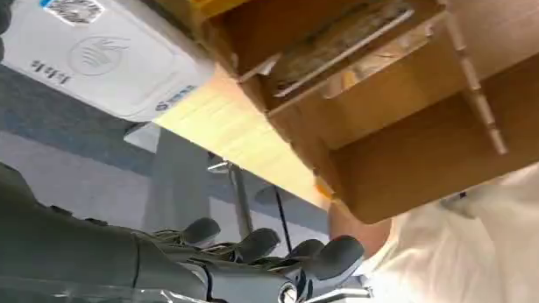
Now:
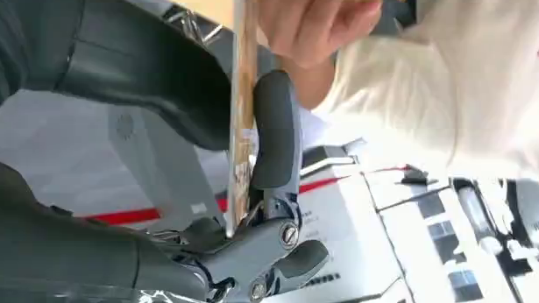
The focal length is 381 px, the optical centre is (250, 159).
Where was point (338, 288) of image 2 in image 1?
out of view
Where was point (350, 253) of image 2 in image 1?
out of view
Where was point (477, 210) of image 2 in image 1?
out of view
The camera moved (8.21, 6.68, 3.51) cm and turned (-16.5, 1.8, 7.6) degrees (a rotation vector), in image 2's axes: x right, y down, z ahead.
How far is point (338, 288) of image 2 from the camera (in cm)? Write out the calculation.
Same point in image 1: out of view, so can't triangulate
Estimated depth: about 516.6 cm
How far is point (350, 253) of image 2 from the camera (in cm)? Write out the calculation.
Same point in image 1: out of view, so can't triangulate
Estimated depth: about 510.8 cm
